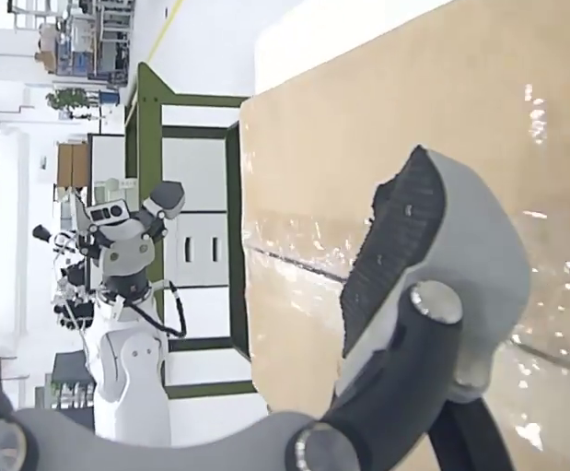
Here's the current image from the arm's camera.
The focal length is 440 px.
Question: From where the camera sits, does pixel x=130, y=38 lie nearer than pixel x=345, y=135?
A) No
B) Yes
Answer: A

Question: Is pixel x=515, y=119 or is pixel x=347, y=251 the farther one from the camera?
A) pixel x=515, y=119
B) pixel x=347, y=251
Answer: B

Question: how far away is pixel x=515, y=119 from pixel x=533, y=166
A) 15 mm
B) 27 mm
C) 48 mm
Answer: A

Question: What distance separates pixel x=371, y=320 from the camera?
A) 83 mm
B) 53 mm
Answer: A

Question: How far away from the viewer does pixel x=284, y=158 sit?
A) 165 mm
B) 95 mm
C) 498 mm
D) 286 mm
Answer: D

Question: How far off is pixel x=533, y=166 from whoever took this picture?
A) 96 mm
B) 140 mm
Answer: B

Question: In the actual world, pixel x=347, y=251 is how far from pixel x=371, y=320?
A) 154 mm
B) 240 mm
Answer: A

